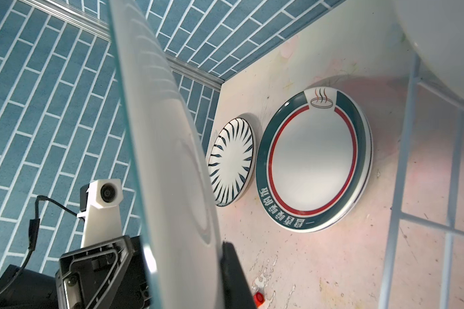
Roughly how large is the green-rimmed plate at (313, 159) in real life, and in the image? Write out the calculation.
Real span ≈ 19.1 cm
Opposite edges: (290, 230), (339, 91)
Span in pixels = √((339 - 290)² + (230 - 91)²) = 147 px
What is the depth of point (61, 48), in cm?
64.7
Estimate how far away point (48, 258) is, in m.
0.561
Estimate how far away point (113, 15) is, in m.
0.073
